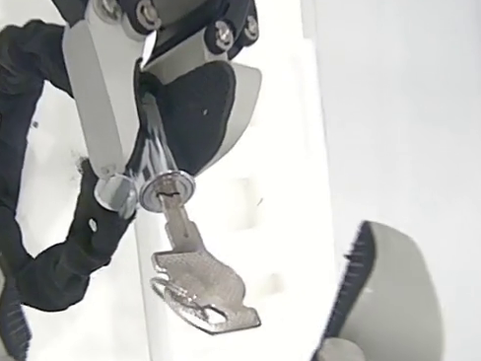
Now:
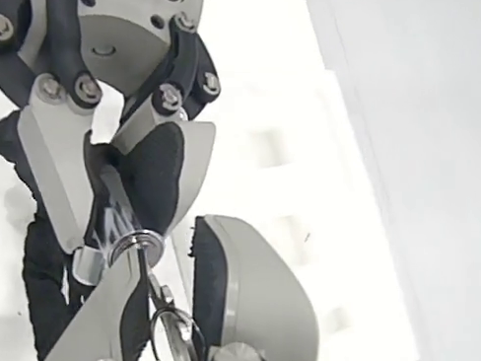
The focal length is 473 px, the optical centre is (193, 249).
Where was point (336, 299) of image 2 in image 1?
[279, 263]
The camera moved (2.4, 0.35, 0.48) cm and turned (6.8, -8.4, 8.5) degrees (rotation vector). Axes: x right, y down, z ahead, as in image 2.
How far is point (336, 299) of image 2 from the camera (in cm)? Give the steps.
In image 1: (279, 263)
Lens distortion: small
Without the rotation = (279, 263) rotated by (-6.8, 8.4, -8.5) degrees = (360, 302)
Disparity in x = 360 - 336 = 24 px
Pixels from centre = 360 - 193 = 167 px
Depth = (focal length * move right - pixels from centre * move ahead) / disparity = (473 * 2.4 - 167 * 0.48) / 24 = (1135.2 - 80.16) / 24 = 1055.04 / 24 = 44.0 cm
